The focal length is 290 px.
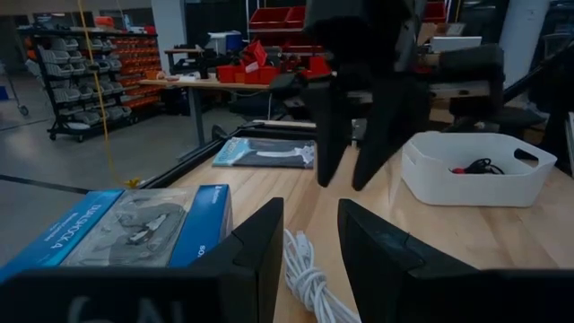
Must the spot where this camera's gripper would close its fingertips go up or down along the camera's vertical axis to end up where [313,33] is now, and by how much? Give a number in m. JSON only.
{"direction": "up", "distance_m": 0.112}

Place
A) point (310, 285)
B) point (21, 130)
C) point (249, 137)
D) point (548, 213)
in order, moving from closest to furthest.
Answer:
point (310, 285) → point (548, 213) → point (249, 137) → point (21, 130)

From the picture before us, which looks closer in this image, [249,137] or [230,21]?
[249,137]

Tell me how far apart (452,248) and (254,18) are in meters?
5.321

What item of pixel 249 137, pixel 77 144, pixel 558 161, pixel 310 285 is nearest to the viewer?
pixel 310 285

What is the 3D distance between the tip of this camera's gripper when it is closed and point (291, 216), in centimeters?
33.7

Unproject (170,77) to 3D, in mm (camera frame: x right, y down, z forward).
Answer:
(-1231, -904, 3010)

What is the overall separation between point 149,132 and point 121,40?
174.1 centimetres

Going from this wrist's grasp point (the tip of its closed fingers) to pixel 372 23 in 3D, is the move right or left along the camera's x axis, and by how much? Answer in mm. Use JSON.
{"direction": "right", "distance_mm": 46}

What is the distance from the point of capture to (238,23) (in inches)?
207.34

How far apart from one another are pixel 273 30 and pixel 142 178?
10.516 ft

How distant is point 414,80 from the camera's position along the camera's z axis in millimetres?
196

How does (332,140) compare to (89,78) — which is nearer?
(332,140)

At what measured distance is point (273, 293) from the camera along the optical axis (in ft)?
0.270

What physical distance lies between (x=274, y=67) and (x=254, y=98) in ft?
3.556

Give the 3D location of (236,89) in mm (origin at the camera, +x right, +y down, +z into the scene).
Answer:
(-467, -665, 2569)

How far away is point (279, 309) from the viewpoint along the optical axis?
0.928ft

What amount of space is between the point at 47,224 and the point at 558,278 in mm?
2831

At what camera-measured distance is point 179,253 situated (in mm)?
270

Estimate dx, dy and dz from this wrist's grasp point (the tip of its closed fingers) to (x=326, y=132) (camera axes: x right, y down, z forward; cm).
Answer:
(2.0, -4.4, 12.1)

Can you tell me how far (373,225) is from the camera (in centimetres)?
8.1

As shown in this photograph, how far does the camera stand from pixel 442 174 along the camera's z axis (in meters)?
0.438

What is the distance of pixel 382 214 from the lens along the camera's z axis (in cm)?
44.2

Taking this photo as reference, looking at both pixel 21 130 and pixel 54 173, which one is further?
pixel 21 130

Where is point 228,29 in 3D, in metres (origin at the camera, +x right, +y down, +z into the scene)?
(-1.124, -2.501, 5.344)

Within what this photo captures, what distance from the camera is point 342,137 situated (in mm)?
243

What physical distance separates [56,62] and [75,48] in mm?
319
